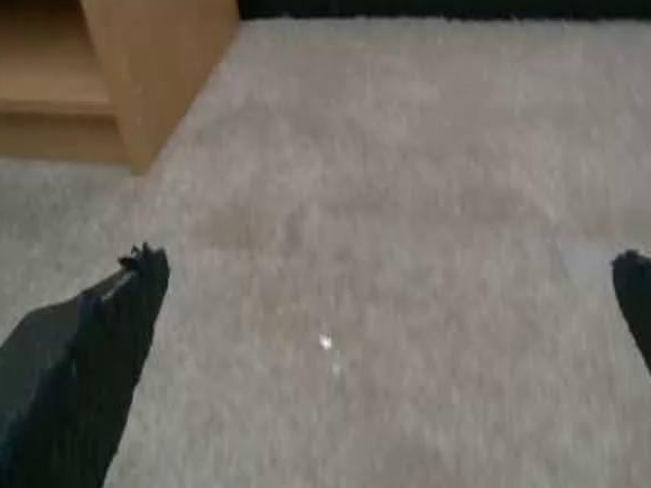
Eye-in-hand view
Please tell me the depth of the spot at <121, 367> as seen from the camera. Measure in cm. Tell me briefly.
The distance from the camera to the spot at <121, 367> is 10.6cm.
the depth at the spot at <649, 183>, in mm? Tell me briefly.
The depth of the spot at <649, 183> is 510mm.
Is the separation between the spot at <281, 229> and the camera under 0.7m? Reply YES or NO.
YES
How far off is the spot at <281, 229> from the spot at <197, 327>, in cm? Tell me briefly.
The Euclidean distance from the spot at <197, 327> to the spot at <281, 229> measures 11.3cm.
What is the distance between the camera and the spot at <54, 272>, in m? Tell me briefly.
The spot at <54, 272> appears at a camera distance of 0.521m.
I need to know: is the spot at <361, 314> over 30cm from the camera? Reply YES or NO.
YES
